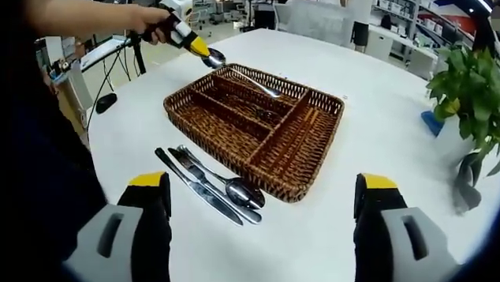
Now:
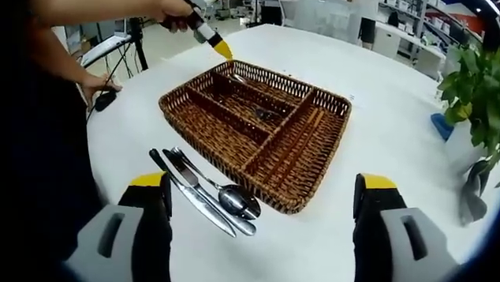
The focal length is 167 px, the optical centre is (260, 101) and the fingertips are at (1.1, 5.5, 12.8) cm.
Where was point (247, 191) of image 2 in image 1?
[252, 183]
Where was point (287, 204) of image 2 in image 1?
[290, 191]
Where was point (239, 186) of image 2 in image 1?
[244, 179]
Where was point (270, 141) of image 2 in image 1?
[272, 136]
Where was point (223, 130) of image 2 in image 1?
[226, 129]
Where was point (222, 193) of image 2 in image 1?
[227, 186]
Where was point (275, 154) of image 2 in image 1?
[276, 149]
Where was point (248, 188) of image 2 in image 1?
[253, 180]
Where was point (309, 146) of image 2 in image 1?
[306, 141]
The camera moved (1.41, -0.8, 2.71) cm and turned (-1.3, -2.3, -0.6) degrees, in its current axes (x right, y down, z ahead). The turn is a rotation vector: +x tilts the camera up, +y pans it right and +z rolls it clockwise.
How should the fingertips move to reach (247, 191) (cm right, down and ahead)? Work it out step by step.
Same point in image 1: (252, 183)
Lens distortion: too large to triangulate
Depth: about 22.6 cm
Right of the camera: about -2.0 cm
Down from the camera: about 13.7 cm
Offset = (right, down, depth) - fingertips = (-2.0, 13.7, 22.6) - (1.1, 5.5, 12.8) = (-3.1, 8.2, 9.8) cm
Between the fingers? no
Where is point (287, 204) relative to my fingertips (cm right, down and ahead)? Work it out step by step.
Same point in image 1: (290, 191)
Lens distortion: too large to triangulate
Depth: about 17.2 cm
Right of the camera: about 3.2 cm
Down from the camera: about 12.4 cm
Offset = (right, down, depth) - fingertips = (3.2, 12.4, 17.2) - (1.1, 5.5, 12.8) = (2.1, 6.9, 4.4) cm
Between the fingers? no
